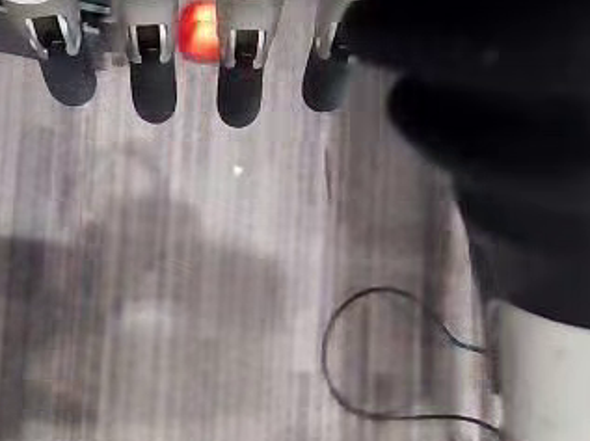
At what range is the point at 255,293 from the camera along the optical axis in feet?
2.103

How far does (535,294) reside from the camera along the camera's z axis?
0.273ft

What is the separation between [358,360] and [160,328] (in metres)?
0.244

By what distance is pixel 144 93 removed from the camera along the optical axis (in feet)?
0.534

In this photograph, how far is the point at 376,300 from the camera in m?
0.707

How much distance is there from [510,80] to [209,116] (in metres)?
0.597

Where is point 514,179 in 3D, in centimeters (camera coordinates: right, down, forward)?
(2.5, -0.5, 7.0)

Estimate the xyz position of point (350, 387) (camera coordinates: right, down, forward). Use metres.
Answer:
(0.065, 0.199, 0.680)

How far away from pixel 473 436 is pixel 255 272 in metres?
0.360

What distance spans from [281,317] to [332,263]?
3.58 inches

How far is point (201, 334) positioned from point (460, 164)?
563 mm

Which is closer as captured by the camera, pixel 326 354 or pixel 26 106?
pixel 26 106

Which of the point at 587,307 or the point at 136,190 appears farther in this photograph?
the point at 136,190

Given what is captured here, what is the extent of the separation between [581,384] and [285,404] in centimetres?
58.5

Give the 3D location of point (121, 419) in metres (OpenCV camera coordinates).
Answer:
(-0.180, 0.208, 0.564)

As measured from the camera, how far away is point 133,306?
0.580m

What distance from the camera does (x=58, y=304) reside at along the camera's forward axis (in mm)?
549

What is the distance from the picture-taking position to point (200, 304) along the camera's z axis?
0.611m

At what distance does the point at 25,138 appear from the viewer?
54.9 centimetres

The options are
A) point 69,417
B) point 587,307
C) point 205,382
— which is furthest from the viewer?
point 205,382

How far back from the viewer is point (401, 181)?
0.740 metres

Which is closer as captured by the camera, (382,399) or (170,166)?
(170,166)

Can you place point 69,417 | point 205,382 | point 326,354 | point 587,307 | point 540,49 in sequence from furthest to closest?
point 326,354 → point 205,382 → point 69,417 → point 587,307 → point 540,49
